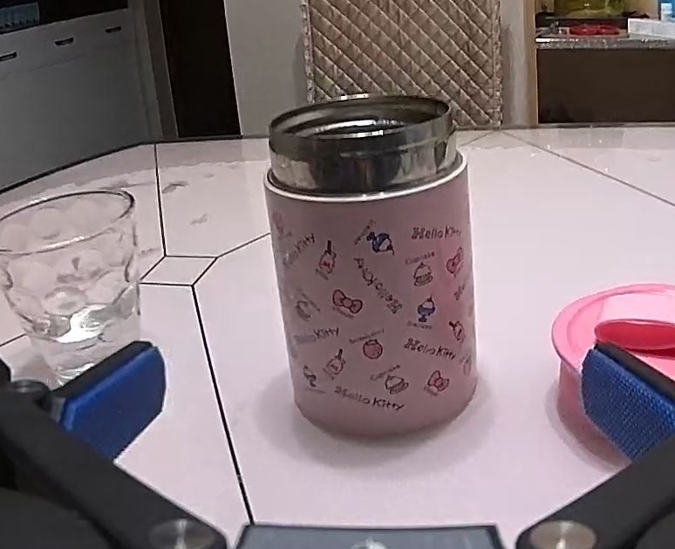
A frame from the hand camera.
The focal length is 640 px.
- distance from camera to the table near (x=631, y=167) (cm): 53.7
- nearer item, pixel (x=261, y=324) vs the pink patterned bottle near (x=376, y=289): pink patterned bottle near (x=376, y=289)
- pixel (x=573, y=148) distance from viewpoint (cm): 59.9
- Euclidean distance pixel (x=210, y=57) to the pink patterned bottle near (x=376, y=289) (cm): 302.3
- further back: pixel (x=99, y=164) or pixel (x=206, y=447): pixel (x=99, y=164)
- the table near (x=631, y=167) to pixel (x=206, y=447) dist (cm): 44.8
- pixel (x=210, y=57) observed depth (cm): 299.8
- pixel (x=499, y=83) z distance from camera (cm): 123.7
